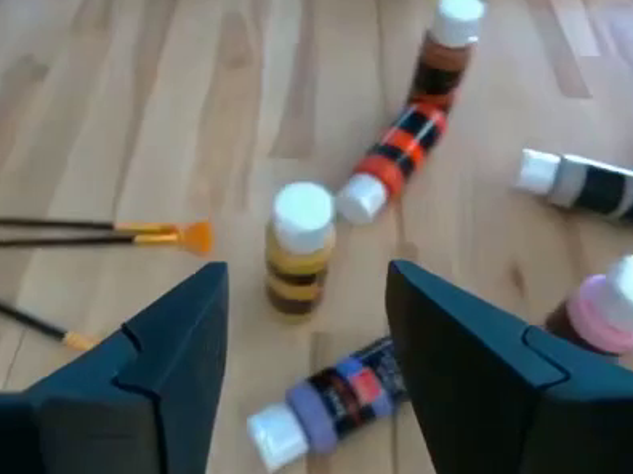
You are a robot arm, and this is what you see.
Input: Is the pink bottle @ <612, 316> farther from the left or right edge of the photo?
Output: Left.
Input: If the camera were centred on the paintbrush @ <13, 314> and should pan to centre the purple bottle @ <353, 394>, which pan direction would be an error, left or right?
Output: Left.
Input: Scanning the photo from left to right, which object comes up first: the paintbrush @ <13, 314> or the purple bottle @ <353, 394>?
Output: The paintbrush.
